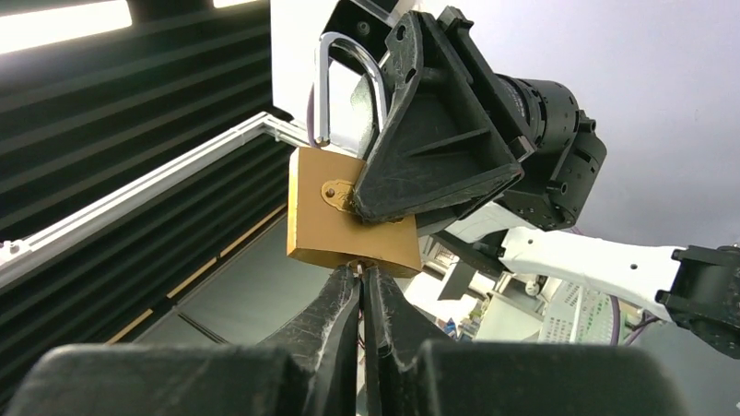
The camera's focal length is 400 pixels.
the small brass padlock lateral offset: 0.4 in to the left.
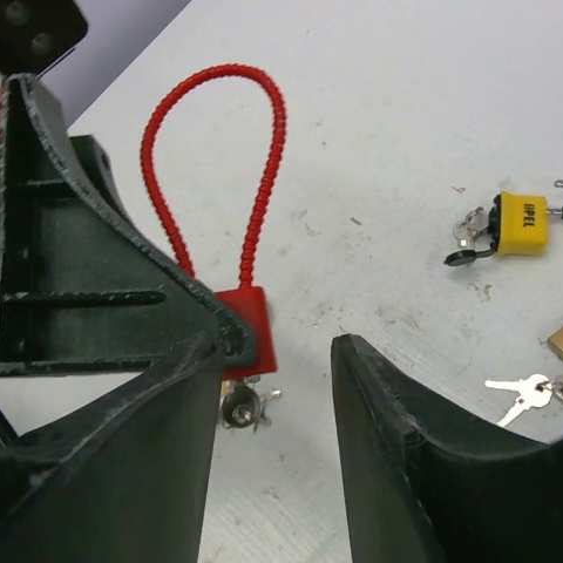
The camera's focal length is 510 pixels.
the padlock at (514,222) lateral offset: 6.9 in to the right.
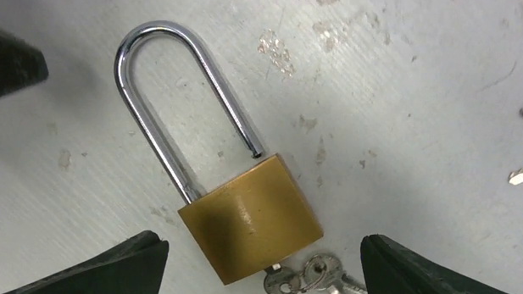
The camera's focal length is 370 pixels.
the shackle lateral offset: 2.0 in to the left.
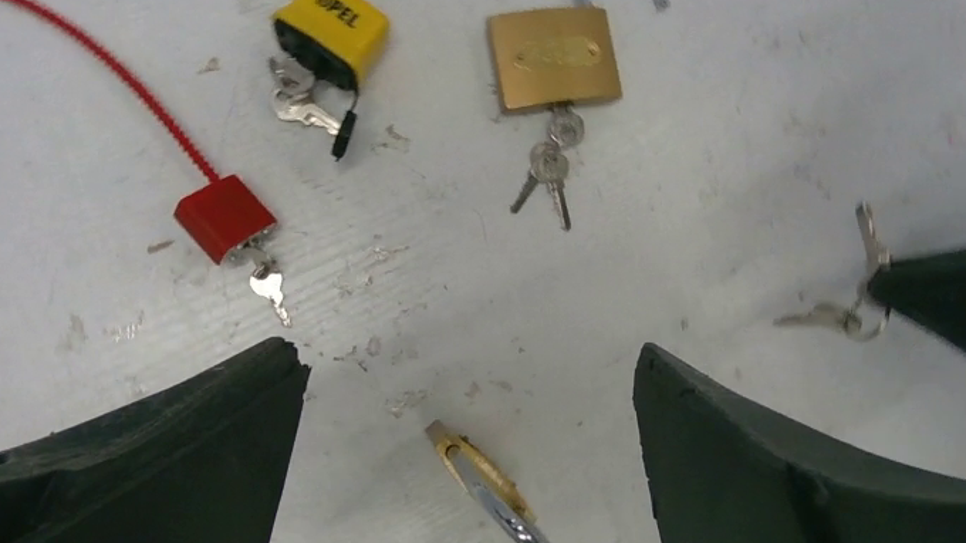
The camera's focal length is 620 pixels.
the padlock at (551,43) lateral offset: 1.5 in to the right.
